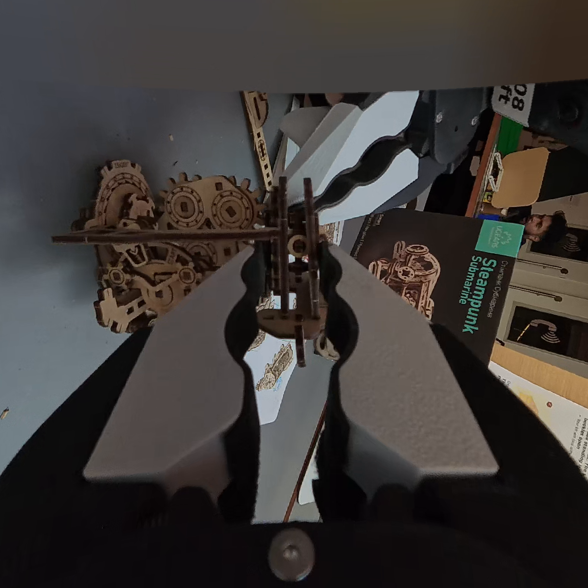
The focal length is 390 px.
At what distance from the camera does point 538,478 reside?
0.207 feet

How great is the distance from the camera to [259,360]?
0.329 m

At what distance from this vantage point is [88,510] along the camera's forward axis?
0.060 meters

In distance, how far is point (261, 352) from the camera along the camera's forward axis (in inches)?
13.02

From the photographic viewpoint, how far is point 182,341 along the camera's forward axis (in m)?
0.091

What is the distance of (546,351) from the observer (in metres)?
4.253

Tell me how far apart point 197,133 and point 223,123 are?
0.023m

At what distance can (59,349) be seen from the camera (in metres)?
0.175

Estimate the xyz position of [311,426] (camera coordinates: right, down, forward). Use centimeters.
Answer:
(2.1, 16.4, 50.0)

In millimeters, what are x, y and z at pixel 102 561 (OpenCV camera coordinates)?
(-24, 33, 51)

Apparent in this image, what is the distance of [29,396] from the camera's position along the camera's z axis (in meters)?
0.169

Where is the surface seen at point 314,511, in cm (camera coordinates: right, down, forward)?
(3.0, 32.4, 60.2)

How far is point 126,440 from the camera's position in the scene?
0.229 feet
